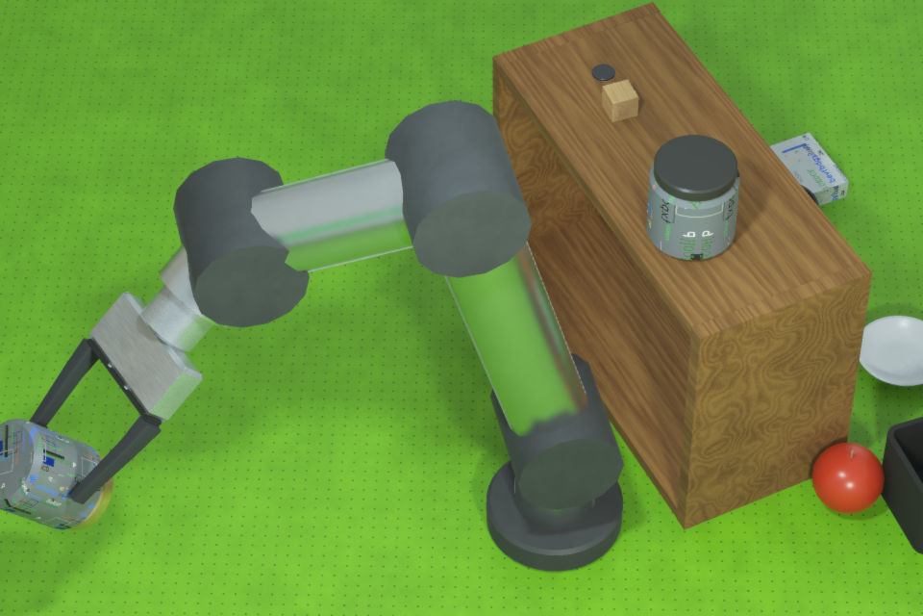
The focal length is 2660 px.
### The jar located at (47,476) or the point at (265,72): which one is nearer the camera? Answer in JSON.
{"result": "jar located at (47,476)"}

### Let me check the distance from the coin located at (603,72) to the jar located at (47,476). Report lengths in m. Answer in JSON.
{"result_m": 0.74}

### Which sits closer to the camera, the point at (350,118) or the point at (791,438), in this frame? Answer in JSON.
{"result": "point at (791,438)"}

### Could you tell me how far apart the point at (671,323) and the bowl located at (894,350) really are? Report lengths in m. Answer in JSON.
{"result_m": 0.25}

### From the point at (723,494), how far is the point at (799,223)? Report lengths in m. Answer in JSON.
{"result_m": 0.30}

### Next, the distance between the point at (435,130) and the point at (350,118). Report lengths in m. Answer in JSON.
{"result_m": 0.84}

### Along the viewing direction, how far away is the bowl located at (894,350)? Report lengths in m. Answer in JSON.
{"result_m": 2.93}

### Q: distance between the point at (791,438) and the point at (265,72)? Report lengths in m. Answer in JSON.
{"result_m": 0.88}

